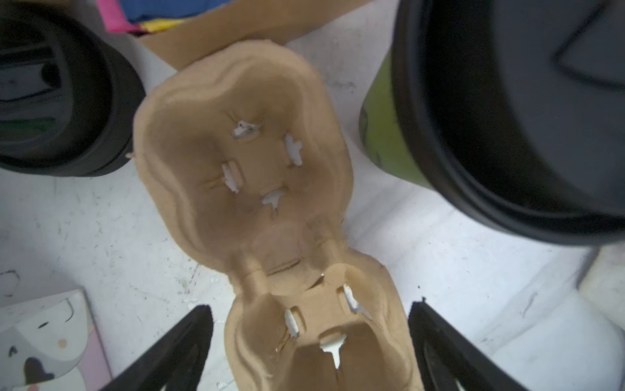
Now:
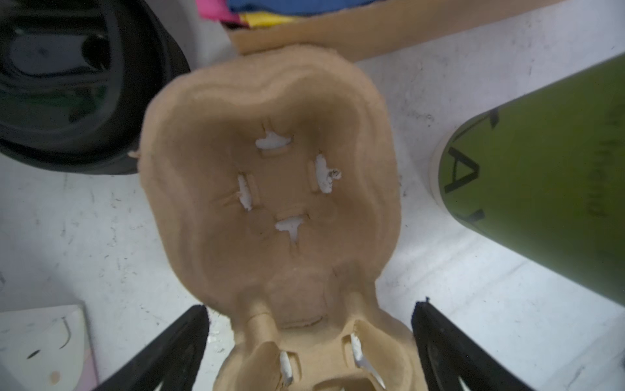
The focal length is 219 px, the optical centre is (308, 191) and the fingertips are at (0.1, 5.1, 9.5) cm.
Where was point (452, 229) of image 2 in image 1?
[388, 183]
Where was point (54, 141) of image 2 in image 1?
[28, 149]
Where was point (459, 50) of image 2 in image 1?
[369, 19]
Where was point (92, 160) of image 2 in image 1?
[62, 162]
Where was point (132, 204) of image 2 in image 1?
[110, 199]
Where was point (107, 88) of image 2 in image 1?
[64, 100]
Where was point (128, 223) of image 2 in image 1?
[109, 215]
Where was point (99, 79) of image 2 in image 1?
[57, 94]
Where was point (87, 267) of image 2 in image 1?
[82, 257]
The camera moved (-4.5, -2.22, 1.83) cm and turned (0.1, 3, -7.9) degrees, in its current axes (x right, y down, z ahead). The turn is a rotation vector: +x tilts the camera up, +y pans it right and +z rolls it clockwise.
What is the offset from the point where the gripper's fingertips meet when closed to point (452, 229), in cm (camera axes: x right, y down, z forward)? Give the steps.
Same point in image 1: (388, 183)
Lens distortion: small
Corrected for the turn = (388, 183) rotated by (-0.1, -3, 7.9) degrees = (376, 194)
Shift in x = 376 - 452 = -76 px
Pixels from centre = 376 - 308 = 68 px
Depth = (focal length * move right - pixels from centre * move ahead) / shift = (219 * (-4.5) - 68 * 1.83) / (-76) = (-985.5 - 124.44) / (-76) = -1109.94 / (-76) = 14.6 cm
Right of the camera = (x - centre x) * depth / focal length = (452 - 308) * 14.6 / 219 = 9.6 cm
Down from the camera = (y - centre y) * depth / focal length = (229 - 191) * 14.6 / 219 = 2.5 cm
From the fingertips = (right, down, depth) - fingertips = (9.6, 2.5, 14.6) - (0.1, 5.1, 9.5) = (9.5, -2.6, 5.1) cm
Between the fingers? no
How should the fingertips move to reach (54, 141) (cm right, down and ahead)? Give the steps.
Same point in image 1: (28, 149)
Lens distortion: small
Corrected for the turn = (28, 149) rotated by (-0.1, -3, 7.9) degrees = (5, 105)
Shift in x = 5 - 54 = -49 px
Pixels from centre = 5 - 308 = -303 px
Depth = (focal length * move right - pixels from centre * move ahead) / shift = (219 * (-4.5) - (-303) * 1.83) / (-49) = (-985.5 - (-554.49)) / (-49) = -431.01 / (-49) = 8.8 cm
Right of the camera ≈ -10.3 cm
Down from the camera ≈ -1.8 cm
From the fingertips = (right, down, depth) - fingertips = (-10.3, -1.8, 8.8) - (0.1, 5.1, 9.5) = (-10.4, -6.9, -0.7) cm
Between the fingers? no
